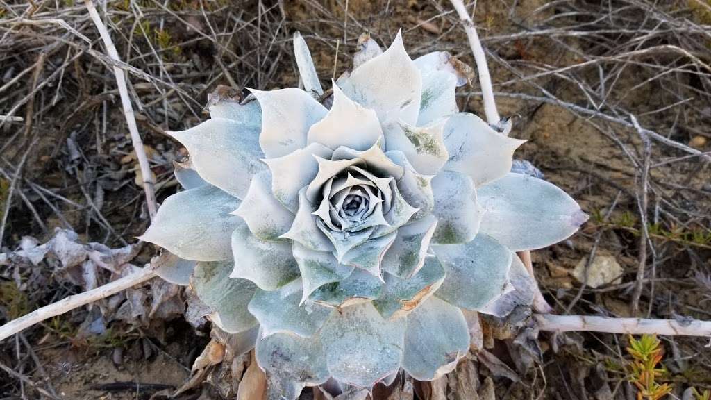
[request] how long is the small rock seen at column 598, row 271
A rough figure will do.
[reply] I make the small rock seen at column 598, row 271 about 4 cm.
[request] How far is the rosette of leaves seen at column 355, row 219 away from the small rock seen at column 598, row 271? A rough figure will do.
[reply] About 31 cm.
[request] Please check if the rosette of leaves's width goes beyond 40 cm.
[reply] no
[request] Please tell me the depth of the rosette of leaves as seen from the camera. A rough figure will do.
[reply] Maybe 46 cm.
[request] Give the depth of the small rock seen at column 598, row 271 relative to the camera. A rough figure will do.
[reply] That's 67 cm.
